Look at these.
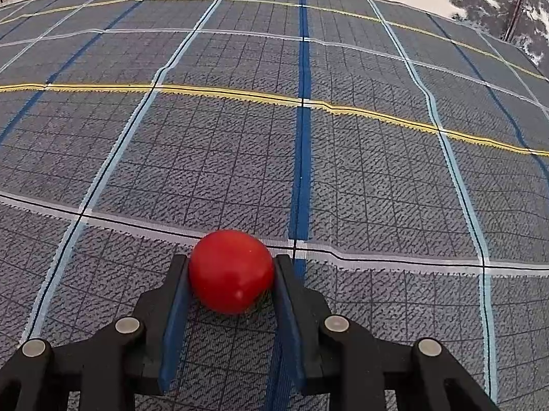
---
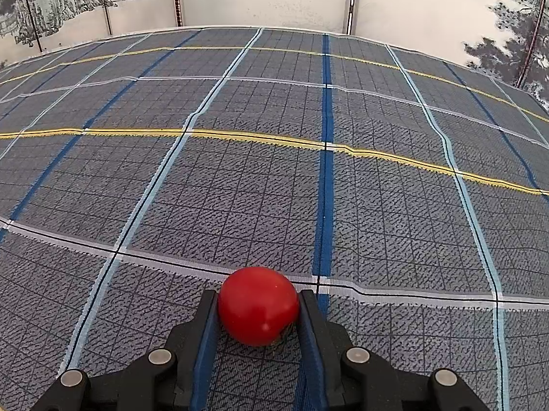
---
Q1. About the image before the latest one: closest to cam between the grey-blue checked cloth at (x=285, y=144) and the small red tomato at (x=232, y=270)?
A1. The small red tomato

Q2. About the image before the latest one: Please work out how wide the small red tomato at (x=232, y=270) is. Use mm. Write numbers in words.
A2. Thirty-one millimetres

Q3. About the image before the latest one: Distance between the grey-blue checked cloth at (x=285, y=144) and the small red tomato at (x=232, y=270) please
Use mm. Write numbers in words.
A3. Ninety-three millimetres

